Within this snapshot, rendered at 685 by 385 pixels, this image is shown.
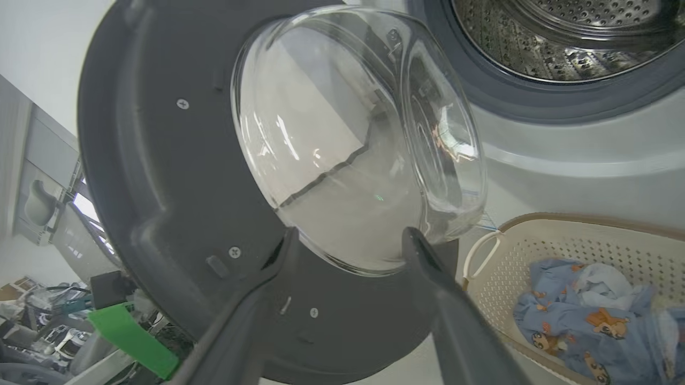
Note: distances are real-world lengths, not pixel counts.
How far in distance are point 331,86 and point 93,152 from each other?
5.95 inches

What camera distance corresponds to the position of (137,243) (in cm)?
14.1

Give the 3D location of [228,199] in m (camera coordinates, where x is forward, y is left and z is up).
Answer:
(0.172, 0.074, -0.005)

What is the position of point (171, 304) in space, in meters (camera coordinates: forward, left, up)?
(0.144, 0.095, -0.062)

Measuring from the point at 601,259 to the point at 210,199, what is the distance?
53.2 cm

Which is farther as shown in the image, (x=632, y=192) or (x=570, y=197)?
(x=570, y=197)

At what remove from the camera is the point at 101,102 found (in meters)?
0.150

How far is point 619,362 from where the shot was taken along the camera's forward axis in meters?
0.287

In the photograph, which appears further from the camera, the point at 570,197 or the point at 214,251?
the point at 570,197

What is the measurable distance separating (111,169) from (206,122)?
60 millimetres

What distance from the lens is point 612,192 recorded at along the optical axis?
32.3 centimetres

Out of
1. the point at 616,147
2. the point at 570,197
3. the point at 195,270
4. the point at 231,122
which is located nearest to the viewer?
the point at 195,270

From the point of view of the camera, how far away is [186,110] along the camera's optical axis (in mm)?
169

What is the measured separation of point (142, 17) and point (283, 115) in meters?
0.110

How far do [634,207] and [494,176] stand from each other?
17.9cm

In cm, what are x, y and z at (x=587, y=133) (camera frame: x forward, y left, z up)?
(30.0, -28.9, 6.9)

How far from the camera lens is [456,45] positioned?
368mm

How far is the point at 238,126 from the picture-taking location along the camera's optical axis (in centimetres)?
18.1

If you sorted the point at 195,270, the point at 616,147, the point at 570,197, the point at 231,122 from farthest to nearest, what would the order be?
the point at 570,197 > the point at 616,147 > the point at 231,122 > the point at 195,270

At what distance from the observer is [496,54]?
0.355 metres

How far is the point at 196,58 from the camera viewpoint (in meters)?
0.179

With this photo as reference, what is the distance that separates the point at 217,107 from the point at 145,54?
52 mm

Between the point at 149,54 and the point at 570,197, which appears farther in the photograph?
the point at 570,197
